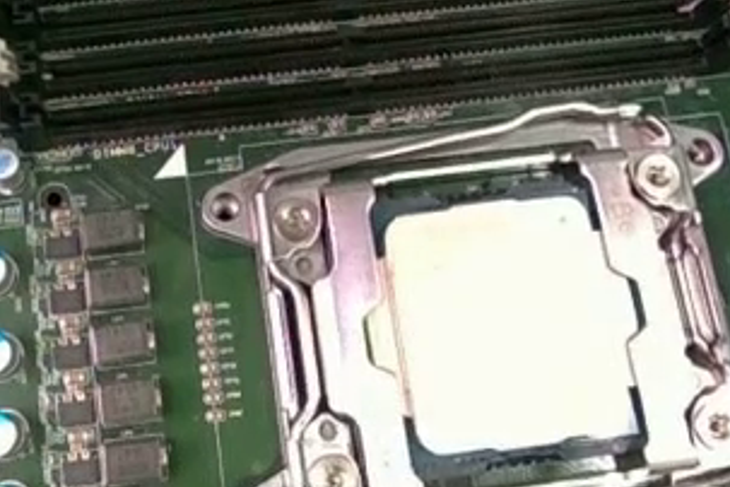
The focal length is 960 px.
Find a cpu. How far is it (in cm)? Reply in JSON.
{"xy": [511, 319], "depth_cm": 17.1}
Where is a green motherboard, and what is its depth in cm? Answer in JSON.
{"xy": [124, 177], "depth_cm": 18.4}
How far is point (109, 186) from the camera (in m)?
0.18
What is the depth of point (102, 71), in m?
0.19
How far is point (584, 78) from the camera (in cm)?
18.9
